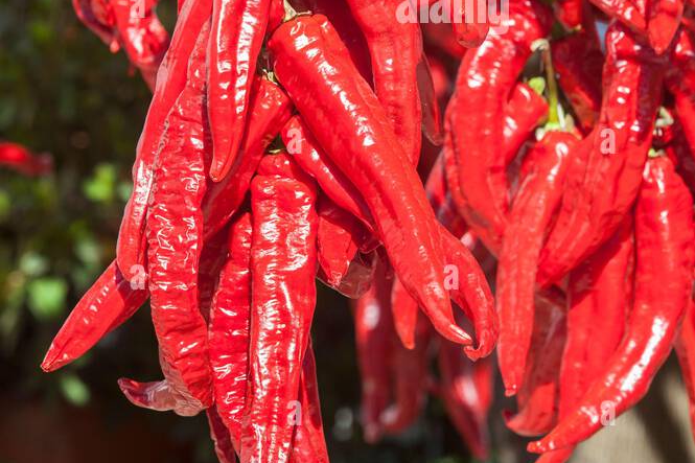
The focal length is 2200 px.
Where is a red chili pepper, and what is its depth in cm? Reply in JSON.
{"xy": [274, 345], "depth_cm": 74.6}
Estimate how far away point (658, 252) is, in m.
0.887
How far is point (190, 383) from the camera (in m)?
0.745
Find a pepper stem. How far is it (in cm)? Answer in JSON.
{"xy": [551, 86], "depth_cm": 91.5}
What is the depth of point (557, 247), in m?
0.885
